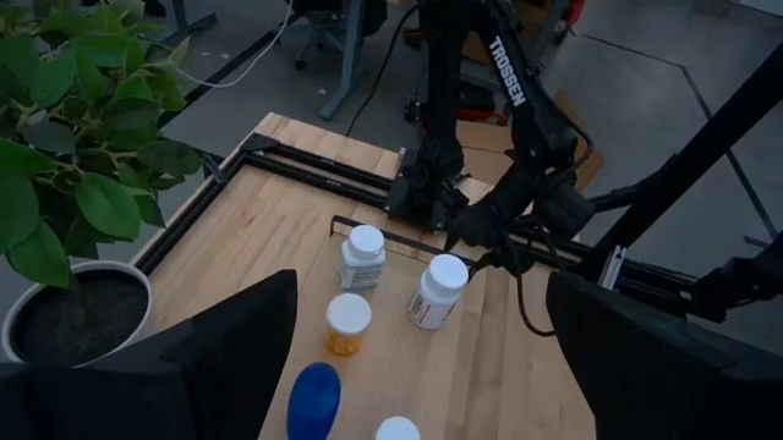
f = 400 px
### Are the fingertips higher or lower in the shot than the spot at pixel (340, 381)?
higher

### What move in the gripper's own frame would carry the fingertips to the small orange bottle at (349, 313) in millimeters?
left by 57 millimetres, down by 167 millimetres, forward by 250 millimetres

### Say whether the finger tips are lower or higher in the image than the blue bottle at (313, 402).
higher

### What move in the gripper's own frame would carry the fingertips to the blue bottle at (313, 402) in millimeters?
left by 75 millimetres, down by 187 millimetres, forward by 151 millimetres

